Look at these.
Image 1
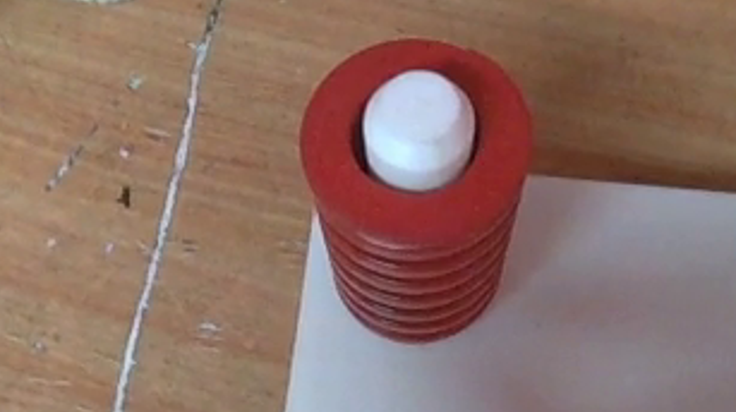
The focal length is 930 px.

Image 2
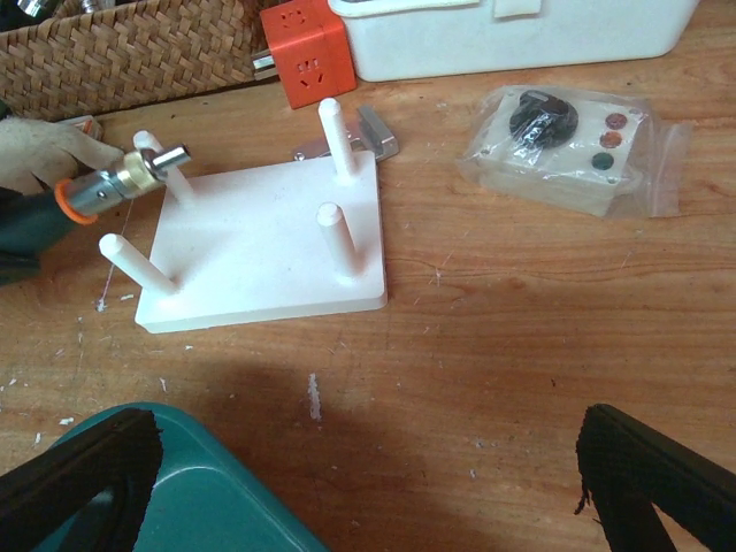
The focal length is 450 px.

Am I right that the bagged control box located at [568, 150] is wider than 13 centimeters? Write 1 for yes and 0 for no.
0
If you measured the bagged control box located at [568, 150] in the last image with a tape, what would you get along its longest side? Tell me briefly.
close to 13.1 centimeters
